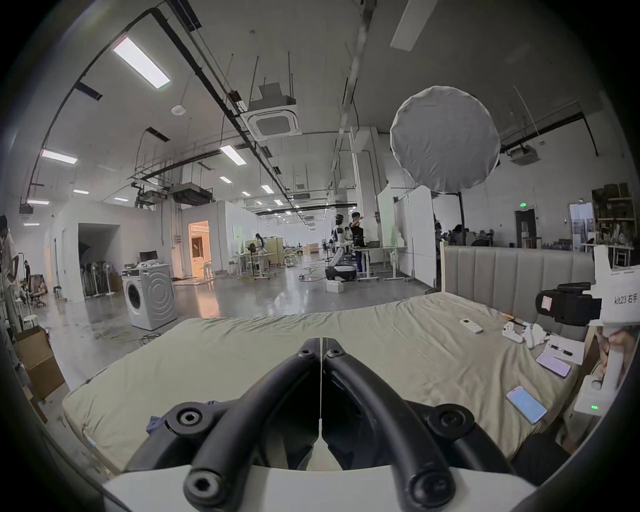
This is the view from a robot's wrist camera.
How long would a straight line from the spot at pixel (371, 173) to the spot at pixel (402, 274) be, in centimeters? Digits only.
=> 377.8
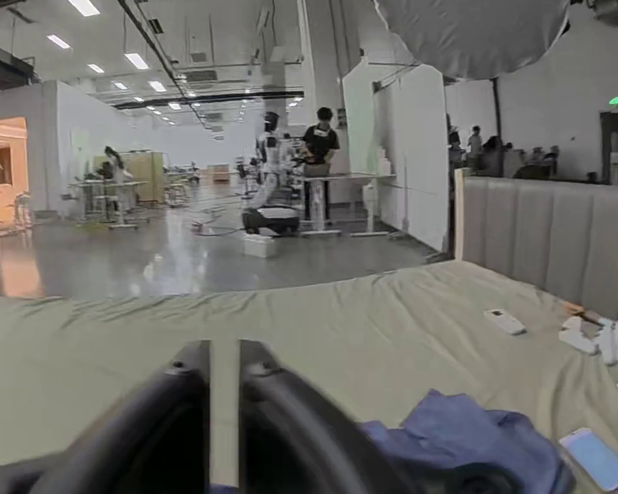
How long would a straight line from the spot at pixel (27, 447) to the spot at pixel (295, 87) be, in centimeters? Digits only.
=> 801.9
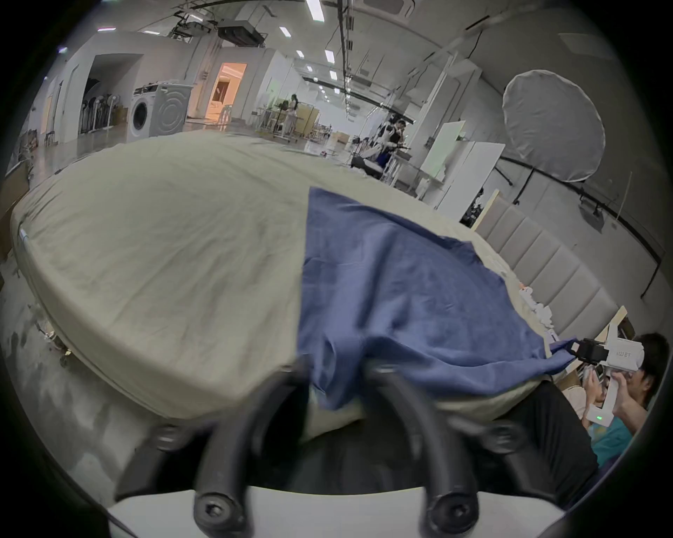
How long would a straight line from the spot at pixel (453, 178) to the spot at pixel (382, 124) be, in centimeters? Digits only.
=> 178.3
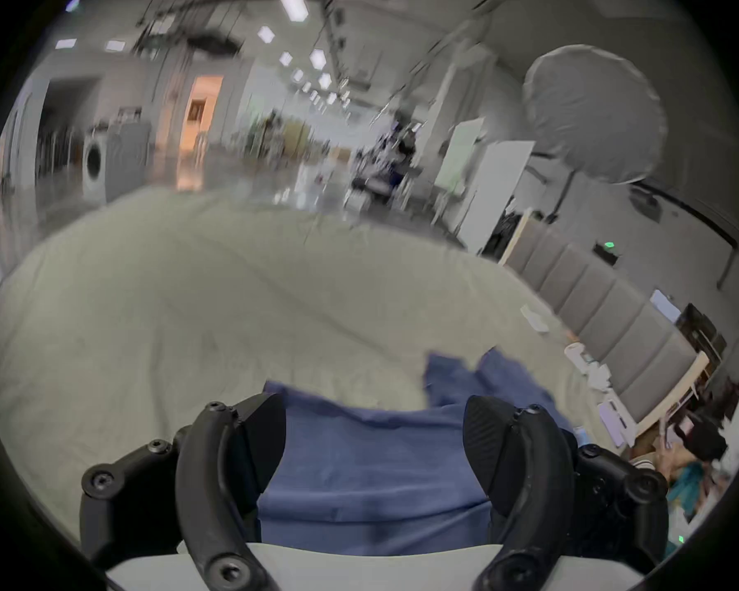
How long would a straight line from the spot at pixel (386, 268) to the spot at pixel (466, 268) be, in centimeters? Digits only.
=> 44.8
